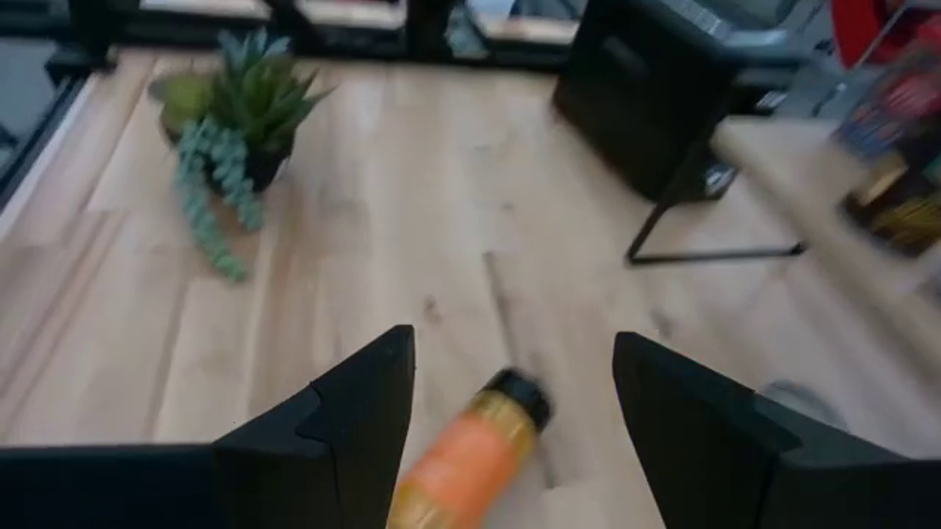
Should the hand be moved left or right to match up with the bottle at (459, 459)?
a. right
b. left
b
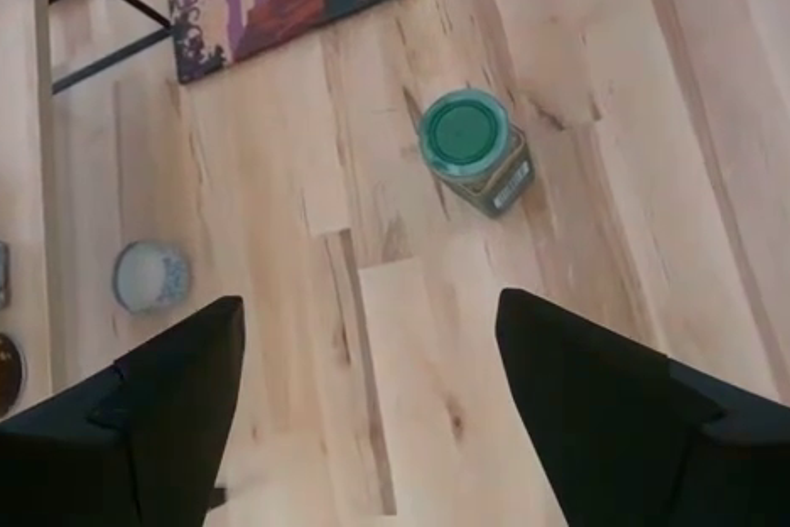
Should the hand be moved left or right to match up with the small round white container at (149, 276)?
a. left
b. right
a
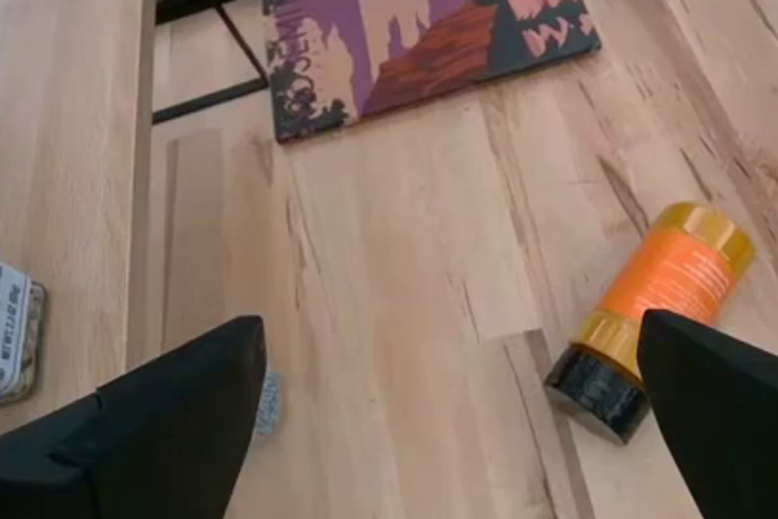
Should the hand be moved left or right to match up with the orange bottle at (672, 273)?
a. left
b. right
b
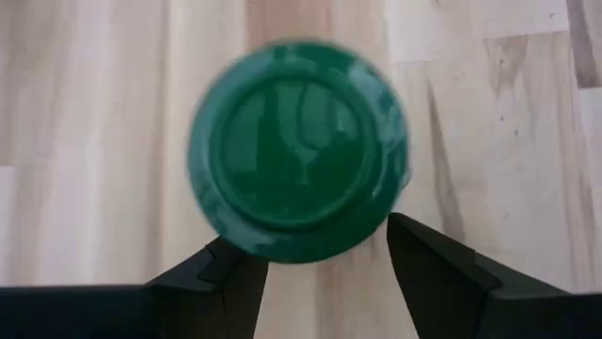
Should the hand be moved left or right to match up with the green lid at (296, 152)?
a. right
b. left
b
